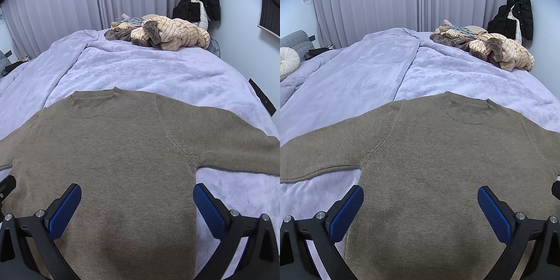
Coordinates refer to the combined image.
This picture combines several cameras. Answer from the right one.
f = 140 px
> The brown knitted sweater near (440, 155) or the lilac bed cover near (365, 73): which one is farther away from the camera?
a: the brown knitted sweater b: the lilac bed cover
b
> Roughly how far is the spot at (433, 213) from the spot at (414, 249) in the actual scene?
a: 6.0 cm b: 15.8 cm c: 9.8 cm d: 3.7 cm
a
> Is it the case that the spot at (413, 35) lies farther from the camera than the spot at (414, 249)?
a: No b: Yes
b
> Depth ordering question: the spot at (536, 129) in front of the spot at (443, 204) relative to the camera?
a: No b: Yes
a
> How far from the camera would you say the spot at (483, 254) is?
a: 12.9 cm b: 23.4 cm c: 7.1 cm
a
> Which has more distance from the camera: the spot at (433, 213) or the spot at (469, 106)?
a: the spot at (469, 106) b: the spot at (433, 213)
a
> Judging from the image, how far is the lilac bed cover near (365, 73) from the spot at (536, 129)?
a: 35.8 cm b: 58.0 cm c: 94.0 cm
b
